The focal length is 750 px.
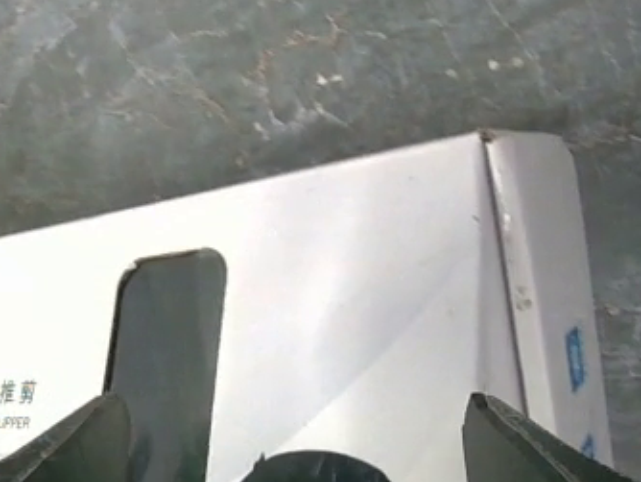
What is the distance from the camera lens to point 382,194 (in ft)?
0.61

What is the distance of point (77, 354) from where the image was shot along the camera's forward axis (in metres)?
0.23

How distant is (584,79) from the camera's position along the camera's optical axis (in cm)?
22.0

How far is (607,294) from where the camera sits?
0.730 ft

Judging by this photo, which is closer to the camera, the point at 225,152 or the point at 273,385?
the point at 273,385

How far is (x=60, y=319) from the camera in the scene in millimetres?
241

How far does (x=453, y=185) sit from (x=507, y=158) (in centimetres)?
1.3

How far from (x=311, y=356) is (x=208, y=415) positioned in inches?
1.41

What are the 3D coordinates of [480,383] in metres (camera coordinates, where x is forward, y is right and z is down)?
(0.159, 0.034, 0.030)

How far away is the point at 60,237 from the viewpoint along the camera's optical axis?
0.834ft

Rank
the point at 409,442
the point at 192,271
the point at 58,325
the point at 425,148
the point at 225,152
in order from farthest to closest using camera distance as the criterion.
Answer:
the point at 225,152 → the point at 58,325 → the point at 192,271 → the point at 425,148 → the point at 409,442

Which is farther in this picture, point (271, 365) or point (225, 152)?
point (225, 152)

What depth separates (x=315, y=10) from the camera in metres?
0.26

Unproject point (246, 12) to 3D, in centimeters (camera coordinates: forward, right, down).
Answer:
(27.8, -2.7, -8.2)

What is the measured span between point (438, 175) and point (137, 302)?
3.90 inches

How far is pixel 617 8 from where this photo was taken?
213 millimetres

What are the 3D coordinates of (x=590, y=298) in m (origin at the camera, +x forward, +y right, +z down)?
(0.222, 0.079, 0.017)

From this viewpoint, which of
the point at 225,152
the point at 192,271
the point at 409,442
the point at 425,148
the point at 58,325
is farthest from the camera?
the point at 225,152

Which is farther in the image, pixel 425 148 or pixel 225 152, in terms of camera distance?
pixel 225 152

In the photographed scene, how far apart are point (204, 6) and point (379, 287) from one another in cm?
15.9

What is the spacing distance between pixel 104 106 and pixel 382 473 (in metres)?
0.22

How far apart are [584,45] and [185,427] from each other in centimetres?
15.4

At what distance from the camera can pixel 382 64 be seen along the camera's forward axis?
0.25m
